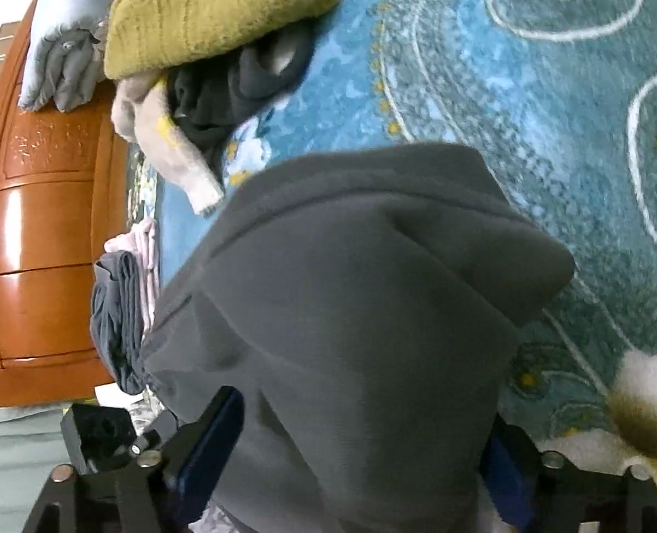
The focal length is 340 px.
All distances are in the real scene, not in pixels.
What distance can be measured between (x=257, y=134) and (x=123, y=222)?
88.5 cm

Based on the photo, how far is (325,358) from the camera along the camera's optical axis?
0.074m

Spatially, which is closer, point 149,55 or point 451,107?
point 451,107

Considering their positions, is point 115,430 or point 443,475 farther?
point 115,430

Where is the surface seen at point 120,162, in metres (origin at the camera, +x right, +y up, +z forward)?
(-0.673, 0.351, 0.902)

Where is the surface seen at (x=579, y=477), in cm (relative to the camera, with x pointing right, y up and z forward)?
(6.2, -5.1, 5.3)

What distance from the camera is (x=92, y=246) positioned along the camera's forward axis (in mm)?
854

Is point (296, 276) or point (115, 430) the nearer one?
point (296, 276)

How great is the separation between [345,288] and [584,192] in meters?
0.089

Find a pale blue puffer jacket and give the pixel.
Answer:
(73, 12)

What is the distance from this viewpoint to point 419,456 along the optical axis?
0.235 feet

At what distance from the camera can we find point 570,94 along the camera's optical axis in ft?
0.284

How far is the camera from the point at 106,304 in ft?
1.739

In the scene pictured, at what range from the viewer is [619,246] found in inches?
3.11

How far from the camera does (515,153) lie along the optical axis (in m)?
0.108

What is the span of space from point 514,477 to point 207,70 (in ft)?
1.095

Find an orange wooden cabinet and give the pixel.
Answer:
[46,241]

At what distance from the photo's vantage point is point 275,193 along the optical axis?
0.087m

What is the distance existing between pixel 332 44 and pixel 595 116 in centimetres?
16.8
